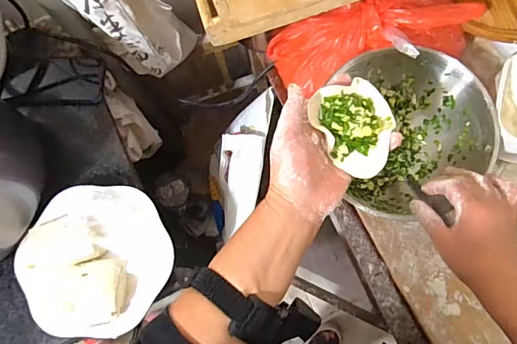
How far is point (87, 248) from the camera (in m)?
0.524
